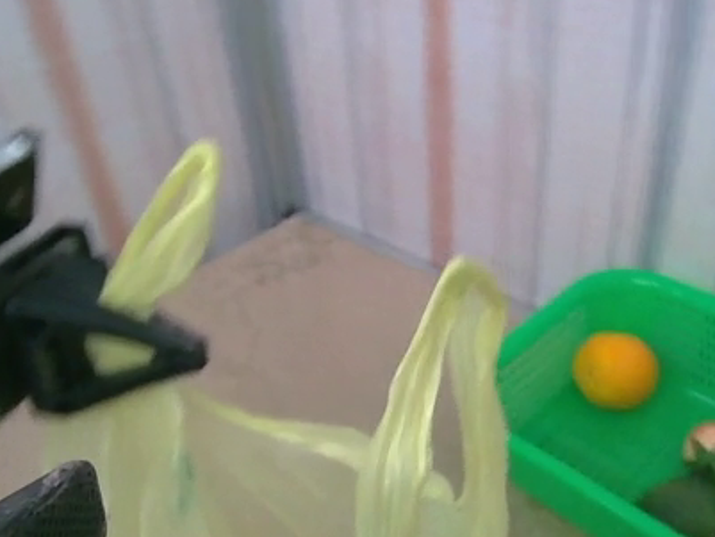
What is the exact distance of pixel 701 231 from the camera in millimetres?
626

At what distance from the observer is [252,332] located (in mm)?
806

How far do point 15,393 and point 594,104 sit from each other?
0.542m

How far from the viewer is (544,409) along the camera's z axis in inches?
25.14

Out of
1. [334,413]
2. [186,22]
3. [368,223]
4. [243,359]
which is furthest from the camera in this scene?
[368,223]

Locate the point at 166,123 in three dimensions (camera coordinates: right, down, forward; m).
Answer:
(-0.242, -0.184, 0.913)

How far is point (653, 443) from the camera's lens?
0.600 metres

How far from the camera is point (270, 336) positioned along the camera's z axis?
796 mm

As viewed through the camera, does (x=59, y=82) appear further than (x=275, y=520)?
Yes

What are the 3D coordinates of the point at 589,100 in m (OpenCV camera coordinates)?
(0.220, -0.159, 0.651)

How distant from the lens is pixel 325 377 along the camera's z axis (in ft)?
2.394

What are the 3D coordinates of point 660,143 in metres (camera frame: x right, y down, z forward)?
(0.275, -0.113, 0.617)

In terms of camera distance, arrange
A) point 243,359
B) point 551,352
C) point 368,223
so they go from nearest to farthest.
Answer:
point 551,352
point 243,359
point 368,223

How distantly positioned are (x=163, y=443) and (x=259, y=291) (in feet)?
1.799

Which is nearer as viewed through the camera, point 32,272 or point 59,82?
point 32,272

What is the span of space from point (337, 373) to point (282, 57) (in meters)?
0.456

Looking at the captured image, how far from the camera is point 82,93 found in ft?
2.712

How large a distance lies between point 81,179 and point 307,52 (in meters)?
0.321

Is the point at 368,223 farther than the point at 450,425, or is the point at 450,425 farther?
the point at 368,223

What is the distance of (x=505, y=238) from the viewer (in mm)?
810

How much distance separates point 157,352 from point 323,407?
0.409m

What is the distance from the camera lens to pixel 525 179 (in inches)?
29.52

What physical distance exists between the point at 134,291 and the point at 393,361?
1.557 feet
